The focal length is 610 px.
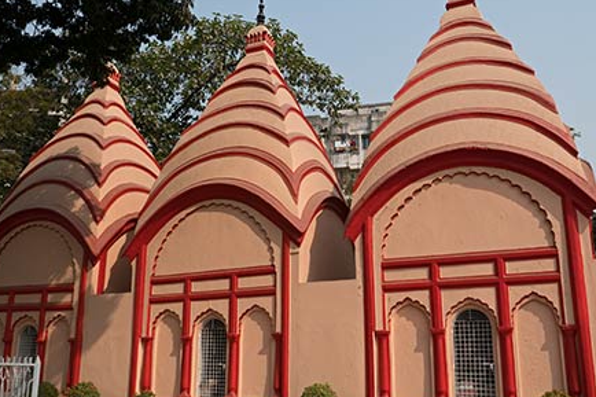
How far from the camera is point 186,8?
423 inches

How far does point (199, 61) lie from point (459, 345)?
1683 cm

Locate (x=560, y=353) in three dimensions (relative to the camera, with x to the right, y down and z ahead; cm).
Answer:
(436, 257, 991)

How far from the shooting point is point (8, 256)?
16.1 meters

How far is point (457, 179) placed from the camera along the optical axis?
1133 centimetres

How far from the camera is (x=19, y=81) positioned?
2121 centimetres

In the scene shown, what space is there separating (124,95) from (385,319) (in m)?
16.7

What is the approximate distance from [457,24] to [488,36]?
97cm

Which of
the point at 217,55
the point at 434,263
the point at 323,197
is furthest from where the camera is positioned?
the point at 217,55

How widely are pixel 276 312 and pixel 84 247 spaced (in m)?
5.62

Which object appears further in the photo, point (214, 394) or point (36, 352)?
point (36, 352)

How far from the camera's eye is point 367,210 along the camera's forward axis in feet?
38.7

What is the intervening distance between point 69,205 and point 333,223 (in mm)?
6860

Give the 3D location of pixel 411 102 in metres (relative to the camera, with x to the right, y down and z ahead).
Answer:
(2.39, -2.02, 12.83)

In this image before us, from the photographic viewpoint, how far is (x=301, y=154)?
14.2 metres

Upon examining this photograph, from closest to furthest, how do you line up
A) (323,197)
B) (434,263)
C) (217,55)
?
(434,263)
(323,197)
(217,55)

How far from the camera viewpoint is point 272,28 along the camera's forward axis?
2408 centimetres

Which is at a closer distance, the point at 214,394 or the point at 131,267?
the point at 214,394

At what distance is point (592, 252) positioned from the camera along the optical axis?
33.2ft

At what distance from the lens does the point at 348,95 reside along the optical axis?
952 inches

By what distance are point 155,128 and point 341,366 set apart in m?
15.0

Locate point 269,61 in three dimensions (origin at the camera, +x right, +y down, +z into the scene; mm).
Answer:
(-752, -3679, 16443)
